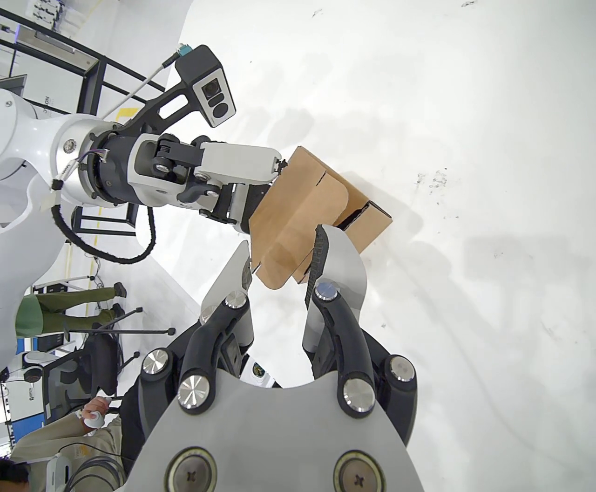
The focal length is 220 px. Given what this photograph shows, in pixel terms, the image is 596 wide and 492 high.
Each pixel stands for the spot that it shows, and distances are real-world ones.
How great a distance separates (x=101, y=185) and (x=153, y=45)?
7.781 ft

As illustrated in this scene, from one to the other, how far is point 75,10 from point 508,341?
5.215m

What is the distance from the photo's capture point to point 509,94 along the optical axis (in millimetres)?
157

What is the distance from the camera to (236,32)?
1.173 feet

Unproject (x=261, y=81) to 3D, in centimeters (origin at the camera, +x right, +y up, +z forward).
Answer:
(-3.2, 23.0, 32.0)

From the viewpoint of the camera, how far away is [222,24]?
0.381 meters

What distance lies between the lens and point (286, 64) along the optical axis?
295 millimetres

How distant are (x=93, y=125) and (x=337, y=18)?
290 mm

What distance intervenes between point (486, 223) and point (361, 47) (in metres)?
0.224

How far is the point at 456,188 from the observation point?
0.593ft

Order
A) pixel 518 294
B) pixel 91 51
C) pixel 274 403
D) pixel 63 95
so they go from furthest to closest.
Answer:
pixel 63 95 > pixel 91 51 > pixel 518 294 > pixel 274 403

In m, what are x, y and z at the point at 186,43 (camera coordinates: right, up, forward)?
(-0.202, 0.412, 0.450)

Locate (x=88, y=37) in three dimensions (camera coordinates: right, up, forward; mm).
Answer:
(-2793, 2915, 2924)

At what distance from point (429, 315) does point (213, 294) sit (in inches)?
7.47

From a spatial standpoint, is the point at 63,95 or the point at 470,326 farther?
the point at 63,95

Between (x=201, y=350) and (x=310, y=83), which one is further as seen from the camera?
(x=310, y=83)

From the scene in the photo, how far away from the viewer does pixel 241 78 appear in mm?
344

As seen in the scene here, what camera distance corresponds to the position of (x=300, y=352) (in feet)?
0.875

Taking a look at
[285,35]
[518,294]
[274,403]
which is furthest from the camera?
[285,35]

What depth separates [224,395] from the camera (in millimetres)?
58

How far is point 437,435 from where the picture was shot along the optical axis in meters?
0.176

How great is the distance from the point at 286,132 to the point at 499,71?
22.1 centimetres

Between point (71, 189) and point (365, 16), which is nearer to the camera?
point (71, 189)
